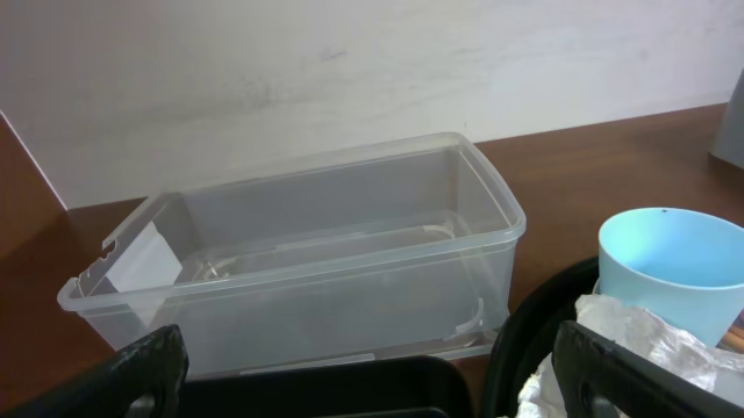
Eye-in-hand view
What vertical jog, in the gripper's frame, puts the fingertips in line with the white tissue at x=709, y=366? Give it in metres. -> Should be 0.066 m down.
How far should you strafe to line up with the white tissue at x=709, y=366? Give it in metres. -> It comes to 0.154 m to the right.
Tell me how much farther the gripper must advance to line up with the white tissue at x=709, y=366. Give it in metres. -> About 0.051 m along the axis.
